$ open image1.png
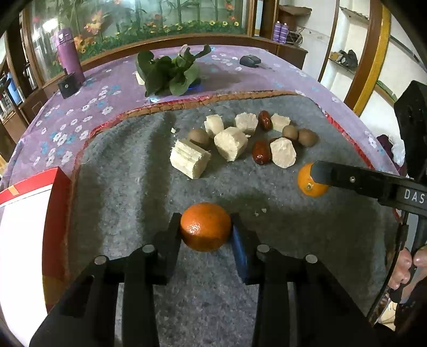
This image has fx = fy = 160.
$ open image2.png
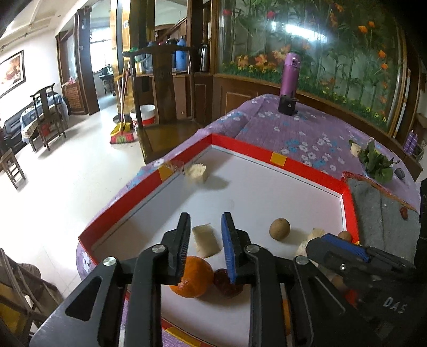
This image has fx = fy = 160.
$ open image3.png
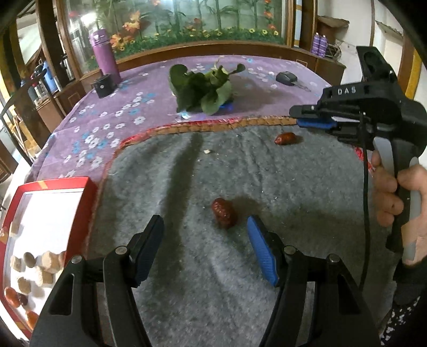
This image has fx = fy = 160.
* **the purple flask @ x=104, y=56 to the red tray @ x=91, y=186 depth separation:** 187 mm
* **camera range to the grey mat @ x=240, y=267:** 121 mm
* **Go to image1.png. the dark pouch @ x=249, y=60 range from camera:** 343 mm
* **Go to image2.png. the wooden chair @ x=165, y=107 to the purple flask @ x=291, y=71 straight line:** 738 mm
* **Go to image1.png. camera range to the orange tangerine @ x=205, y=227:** 94 mm
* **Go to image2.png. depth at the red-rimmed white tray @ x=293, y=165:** 235 mm
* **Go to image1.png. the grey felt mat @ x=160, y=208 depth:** 130 mm
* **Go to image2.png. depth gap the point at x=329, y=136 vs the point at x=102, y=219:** 252 mm
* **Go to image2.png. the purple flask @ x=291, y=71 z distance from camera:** 448 mm
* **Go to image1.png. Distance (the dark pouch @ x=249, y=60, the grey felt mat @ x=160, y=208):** 419 mm
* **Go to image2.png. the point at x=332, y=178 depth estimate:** 204 mm
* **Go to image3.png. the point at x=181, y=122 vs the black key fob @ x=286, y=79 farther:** The black key fob @ x=286, y=79
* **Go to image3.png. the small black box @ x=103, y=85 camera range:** 366 mm
